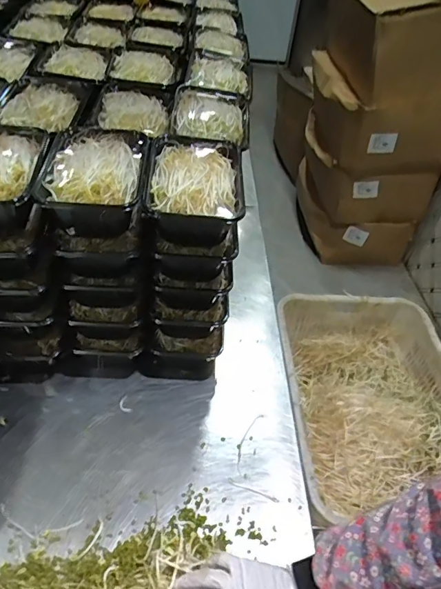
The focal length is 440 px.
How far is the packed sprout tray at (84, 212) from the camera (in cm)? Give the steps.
Opposite edges: (35, 184), (145, 183)
Physical size: about 14.6 cm
Size in the image = sqrt((145 - 35)^2 + (184 - 183)^2) = 110 px
Depth = focal length * physical size / size in the image = 440 * 14.6 / 110 = 58.4 cm
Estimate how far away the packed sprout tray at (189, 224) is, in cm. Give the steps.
Opposite edges: (195, 140), (195, 247)
Physical size: about 14.4 cm
Size in the image = 247 - 140 = 107 px
Depth = focal length * physical size / size in the image = 440 * 14.4 / 107 = 59.2 cm
